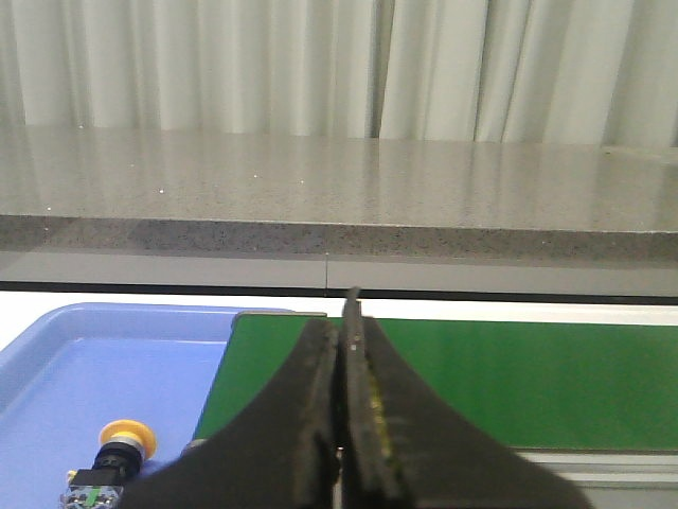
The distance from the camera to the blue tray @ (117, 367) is 0.473 meters.
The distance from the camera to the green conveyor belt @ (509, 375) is 0.374 meters.
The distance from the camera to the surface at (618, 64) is 1.130 meters.
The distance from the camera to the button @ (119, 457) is 0.333 meters.
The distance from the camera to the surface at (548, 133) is 1.211 meters.
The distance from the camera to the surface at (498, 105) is 1.159 meters.
